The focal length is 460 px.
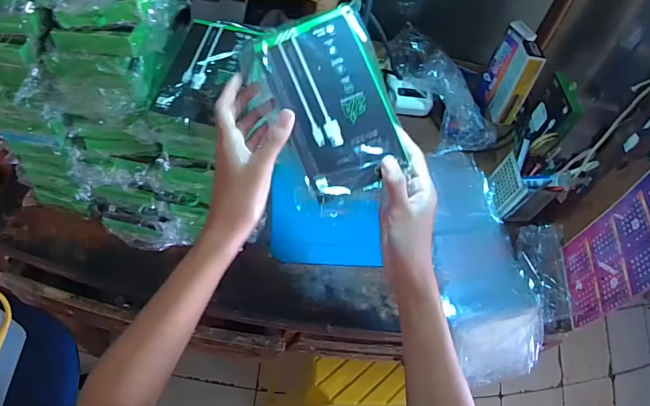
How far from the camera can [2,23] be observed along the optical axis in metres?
0.331

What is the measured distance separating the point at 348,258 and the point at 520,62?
0.474 metres

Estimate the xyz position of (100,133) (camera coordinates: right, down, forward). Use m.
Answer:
(-0.259, -0.073, 0.479)

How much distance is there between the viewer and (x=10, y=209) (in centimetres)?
56.1

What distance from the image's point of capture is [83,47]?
36.6cm

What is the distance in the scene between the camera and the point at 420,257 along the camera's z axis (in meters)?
0.408

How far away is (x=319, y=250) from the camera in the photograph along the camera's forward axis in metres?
0.657

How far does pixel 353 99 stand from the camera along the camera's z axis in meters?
0.401

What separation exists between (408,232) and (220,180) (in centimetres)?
16.9

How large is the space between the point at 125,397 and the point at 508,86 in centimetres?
80.9

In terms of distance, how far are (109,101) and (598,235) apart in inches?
27.98

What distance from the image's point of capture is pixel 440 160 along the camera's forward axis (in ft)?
2.480

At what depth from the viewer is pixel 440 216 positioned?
2.397 ft

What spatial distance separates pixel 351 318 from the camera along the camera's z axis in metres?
0.616

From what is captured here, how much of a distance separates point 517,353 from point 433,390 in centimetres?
31.6

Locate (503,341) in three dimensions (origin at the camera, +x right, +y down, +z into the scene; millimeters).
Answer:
(267, 218, 630)

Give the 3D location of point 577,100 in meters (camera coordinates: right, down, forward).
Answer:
(0.462, -0.155, 0.722)
